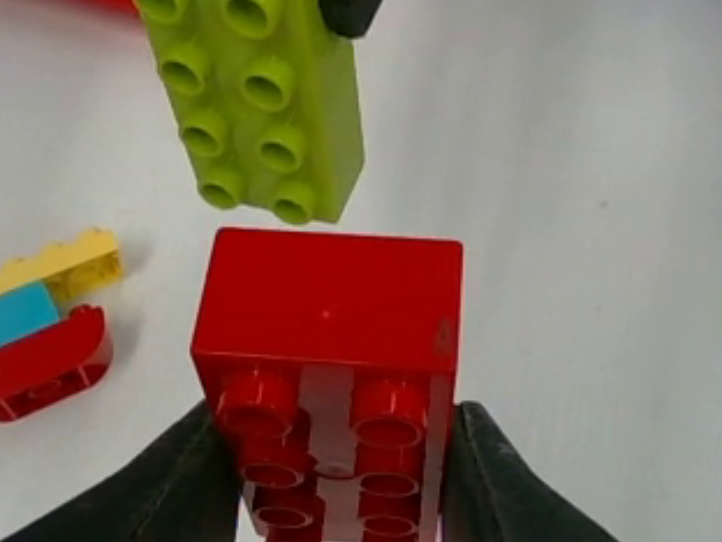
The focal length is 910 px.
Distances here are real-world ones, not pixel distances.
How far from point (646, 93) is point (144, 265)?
0.876 feet

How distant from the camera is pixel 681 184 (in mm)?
450

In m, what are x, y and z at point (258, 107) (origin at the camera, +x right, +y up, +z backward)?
(-0.017, 0.027, -0.154)

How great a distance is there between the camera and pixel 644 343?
0.41 m

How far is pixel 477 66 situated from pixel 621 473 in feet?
0.69

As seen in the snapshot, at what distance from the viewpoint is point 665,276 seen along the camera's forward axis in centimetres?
42.7

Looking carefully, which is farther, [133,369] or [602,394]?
[602,394]

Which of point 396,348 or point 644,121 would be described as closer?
point 396,348

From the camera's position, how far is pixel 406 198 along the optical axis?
1.382 feet

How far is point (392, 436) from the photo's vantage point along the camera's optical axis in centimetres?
10.7

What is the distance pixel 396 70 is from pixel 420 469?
34.8 cm

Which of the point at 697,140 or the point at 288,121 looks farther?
the point at 697,140

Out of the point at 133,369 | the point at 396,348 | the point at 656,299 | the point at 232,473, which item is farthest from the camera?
the point at 656,299

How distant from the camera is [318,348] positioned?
0.337ft

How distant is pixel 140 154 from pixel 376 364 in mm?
329

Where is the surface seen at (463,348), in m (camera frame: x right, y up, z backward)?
(0.045, -0.034, -0.396)

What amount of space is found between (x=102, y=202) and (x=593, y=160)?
23.3 cm

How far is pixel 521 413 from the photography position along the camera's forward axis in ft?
1.28

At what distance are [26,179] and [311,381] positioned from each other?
325mm

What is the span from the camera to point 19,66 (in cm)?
41.6

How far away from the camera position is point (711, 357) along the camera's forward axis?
41.4 centimetres

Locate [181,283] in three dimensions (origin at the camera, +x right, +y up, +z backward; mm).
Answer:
(-77, -6, -387)

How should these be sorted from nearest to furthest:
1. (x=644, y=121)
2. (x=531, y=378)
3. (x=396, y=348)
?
(x=396, y=348), (x=531, y=378), (x=644, y=121)
